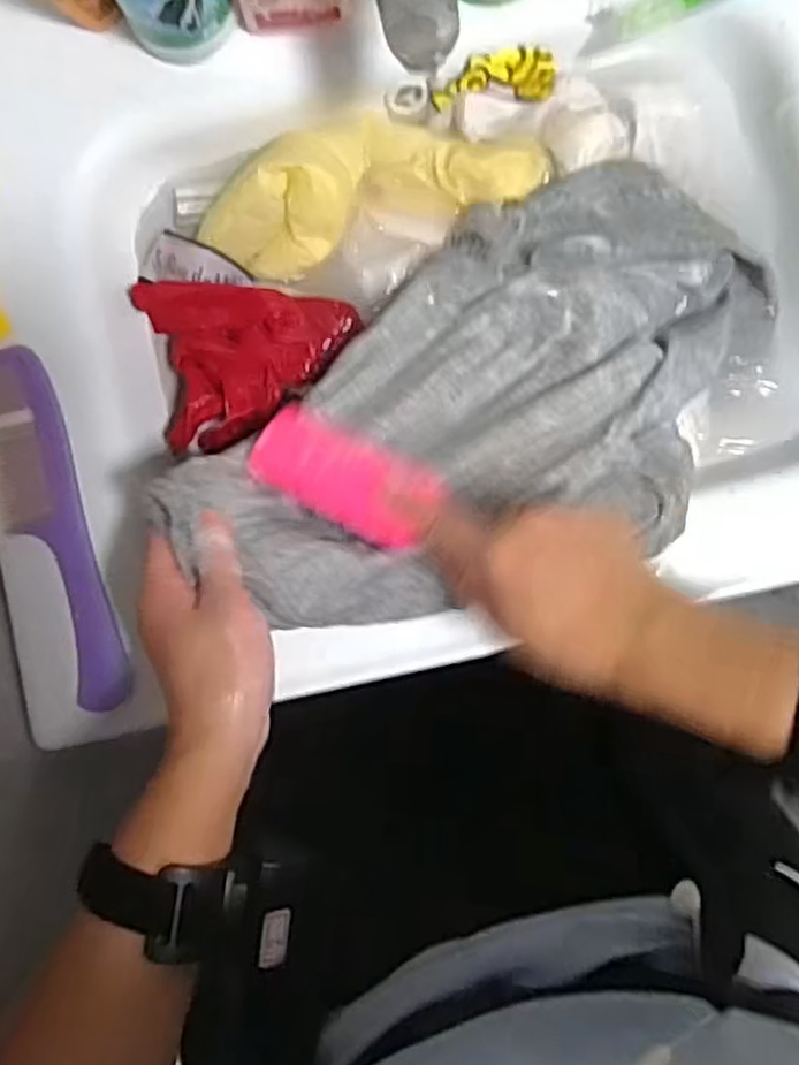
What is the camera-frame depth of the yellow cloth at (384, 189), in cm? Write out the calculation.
Edge pixels: (201, 244), (539, 142)
Physical span across the view ≈ 21.7 cm
Span in pixels = sqrt((539 - 201)^2 + (244 - 142)^2) = 353 px
Focal length ≈ 820 px
Depth = focal length * physical span / span in pixels = 820 * 21.7 / 353 = 50.4 cm
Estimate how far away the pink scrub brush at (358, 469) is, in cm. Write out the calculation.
Edge pixels: (259, 434), (431, 527)
Physical span across the view ≈ 10.6 cm
Span in pixels = sqrt((431 - 259)^2 + (527 - 434)^2) = 196 px
Depth = focal length * physical span / span in pixels = 820 * 10.6 / 196 = 44.3 cm
